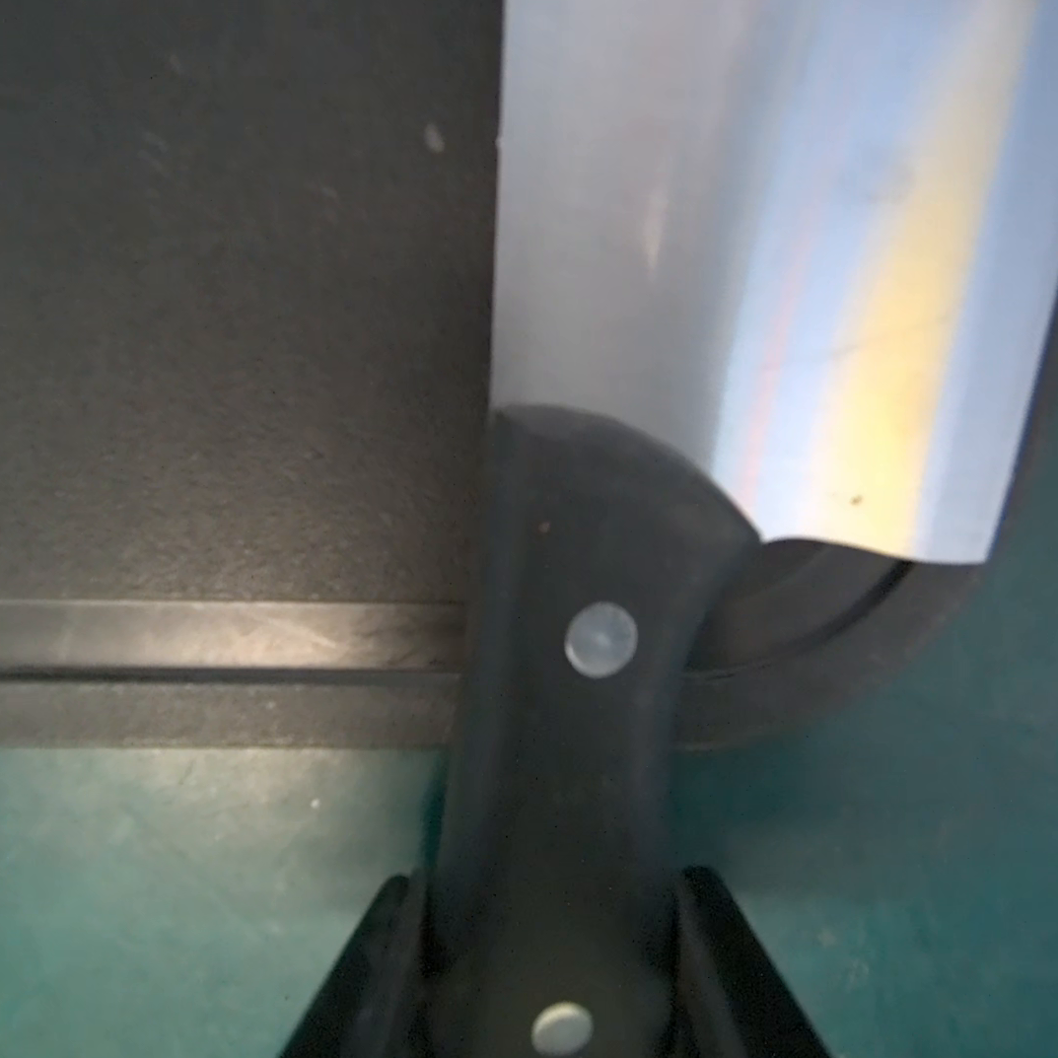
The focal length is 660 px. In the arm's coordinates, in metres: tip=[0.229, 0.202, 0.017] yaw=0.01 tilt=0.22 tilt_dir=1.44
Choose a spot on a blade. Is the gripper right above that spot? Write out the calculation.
Blade: at (853, 256)
Going straight down, the gripper lands at: (556, 946)
Offset right in the picture ~ 0.030 m
Offset up in the picture ~ 0.085 m
Picture right, in the arm's axes = (cos(yaw), sin(yaw)) = (cos(0.01), sin(0.01)) = (1.000, 0.010)
Picture up, in the arm's axes = (-sin(yaw), cos(yaw)) = (-0.010, 1.000)
Move = offset right * picture right + offset up * picture up = 0.030 * (1.000, 0.010) + 0.085 * (-0.010, 1.000) = (0.029, 0.085) m
Goal = tip + move = (0.229, 0.202) + (0.029, 0.085) = (0.258, 0.287) m
Distance to move = sqrt(0.029**2 + 0.085**2) = 0.090 m
Lined up (within 0.02 m)? 0.090 >= 0.02, so no
